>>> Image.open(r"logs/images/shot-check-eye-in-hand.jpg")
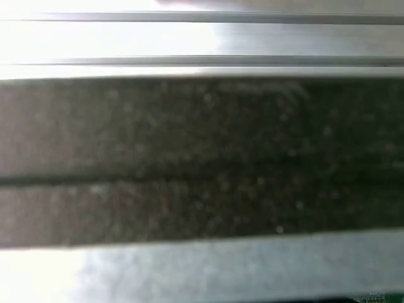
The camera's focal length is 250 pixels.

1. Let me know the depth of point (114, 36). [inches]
8.0
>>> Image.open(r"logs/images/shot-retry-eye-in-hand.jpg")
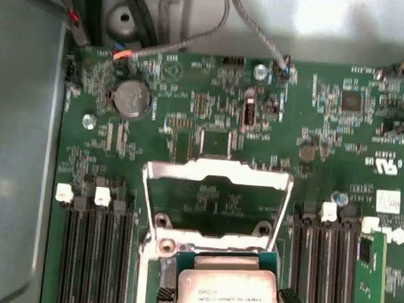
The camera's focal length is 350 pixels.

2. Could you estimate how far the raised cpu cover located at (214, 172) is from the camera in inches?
5.5
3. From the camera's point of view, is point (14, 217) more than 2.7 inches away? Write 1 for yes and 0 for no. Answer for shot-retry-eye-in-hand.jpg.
1
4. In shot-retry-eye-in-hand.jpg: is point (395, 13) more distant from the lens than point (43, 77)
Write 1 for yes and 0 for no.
1
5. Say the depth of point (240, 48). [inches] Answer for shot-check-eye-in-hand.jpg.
8.1
